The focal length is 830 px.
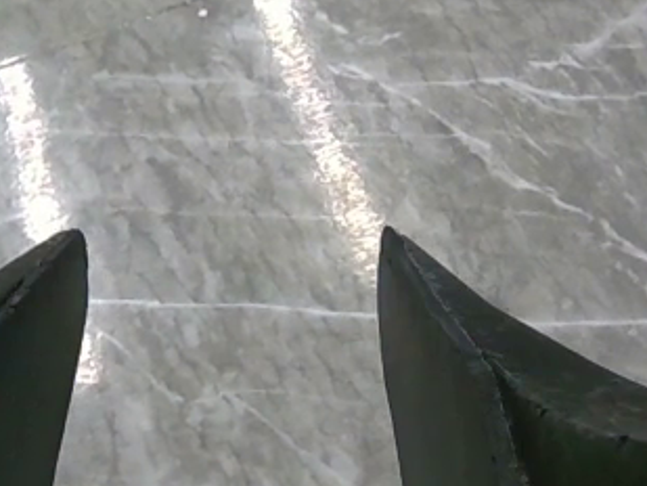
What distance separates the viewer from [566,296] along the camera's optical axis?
343 millimetres

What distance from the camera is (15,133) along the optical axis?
37.0 centimetres

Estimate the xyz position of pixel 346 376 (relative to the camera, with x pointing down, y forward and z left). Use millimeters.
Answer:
(52, 339, -9)

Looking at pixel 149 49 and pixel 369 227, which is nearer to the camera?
pixel 369 227

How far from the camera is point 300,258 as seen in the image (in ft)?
1.151

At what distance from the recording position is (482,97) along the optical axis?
36.6 centimetres

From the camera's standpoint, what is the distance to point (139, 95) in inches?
14.66

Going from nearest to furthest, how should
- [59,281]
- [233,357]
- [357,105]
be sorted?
1. [59,281]
2. [233,357]
3. [357,105]

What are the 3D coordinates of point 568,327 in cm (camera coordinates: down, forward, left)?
(3.3, 34.1, -9.7)

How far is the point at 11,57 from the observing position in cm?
38.0

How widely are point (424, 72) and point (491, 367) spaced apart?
0.970 ft

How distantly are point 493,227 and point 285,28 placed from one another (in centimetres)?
13.1

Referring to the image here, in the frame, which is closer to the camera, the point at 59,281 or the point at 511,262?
the point at 59,281

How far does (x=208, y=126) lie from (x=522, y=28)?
0.490ft

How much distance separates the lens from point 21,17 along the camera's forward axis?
385 mm

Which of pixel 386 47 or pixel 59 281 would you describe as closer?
pixel 59 281

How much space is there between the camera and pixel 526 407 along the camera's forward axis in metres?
0.078

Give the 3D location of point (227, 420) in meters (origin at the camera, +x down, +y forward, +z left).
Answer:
(0.070, 0.336, 0.039)

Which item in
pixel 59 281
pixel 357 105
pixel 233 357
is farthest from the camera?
pixel 357 105

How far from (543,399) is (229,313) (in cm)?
27.3

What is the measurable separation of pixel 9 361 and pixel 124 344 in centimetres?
24.5

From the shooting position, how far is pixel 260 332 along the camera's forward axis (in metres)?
0.344

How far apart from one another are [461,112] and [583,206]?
64mm
